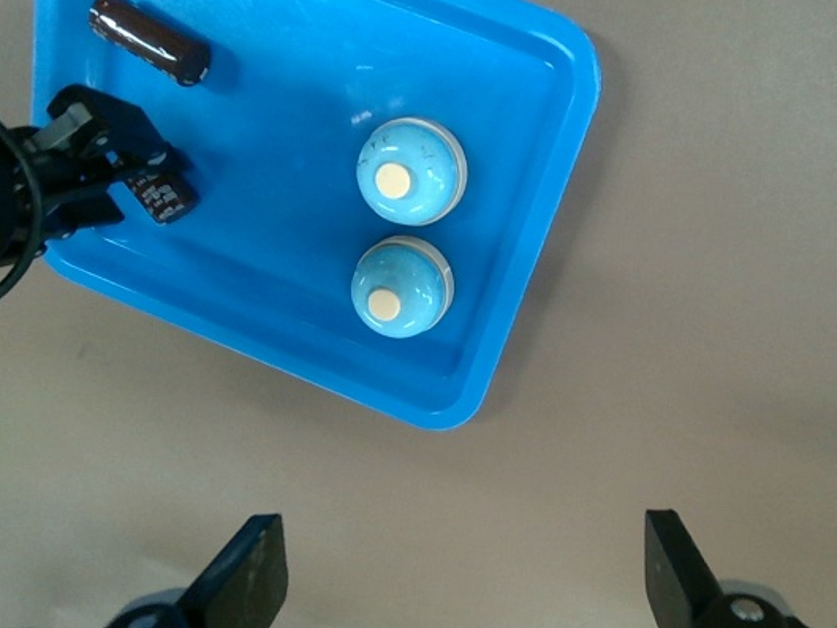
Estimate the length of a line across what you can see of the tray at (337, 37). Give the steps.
Actual size ≈ 33.6 cm
Edges: (35, 46), (544, 241)
Size in the image = √((544 − 35)² + (241 − 46)²) = 545 px
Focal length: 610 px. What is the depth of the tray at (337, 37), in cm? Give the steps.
Distance = focal length × actual size ÷ size in the image = 610 × 33.6 ÷ 545 = 37.6 cm
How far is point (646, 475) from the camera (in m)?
0.420
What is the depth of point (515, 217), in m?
0.368
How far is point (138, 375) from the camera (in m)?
0.478
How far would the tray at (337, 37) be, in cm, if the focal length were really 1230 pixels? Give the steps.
Distance = focal length × actual size ÷ size in the image = 1230 × 33.6 ÷ 545 = 75.8 cm
